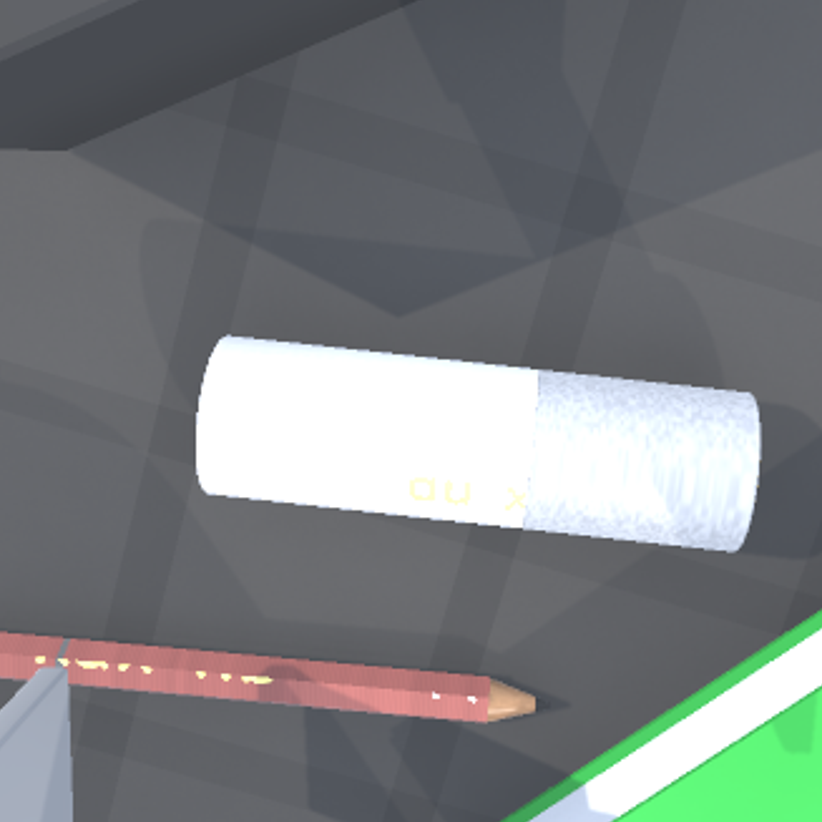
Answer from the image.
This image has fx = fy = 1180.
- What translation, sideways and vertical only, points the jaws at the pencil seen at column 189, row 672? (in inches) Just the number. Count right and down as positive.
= (-1.5, -0.1)
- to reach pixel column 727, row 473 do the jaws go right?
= Yes.
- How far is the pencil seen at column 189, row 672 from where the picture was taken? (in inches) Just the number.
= 6.6
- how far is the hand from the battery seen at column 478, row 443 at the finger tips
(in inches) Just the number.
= 1.5
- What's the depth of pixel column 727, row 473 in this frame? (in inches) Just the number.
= 5.7
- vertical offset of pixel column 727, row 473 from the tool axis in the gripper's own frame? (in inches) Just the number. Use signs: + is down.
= -1.3
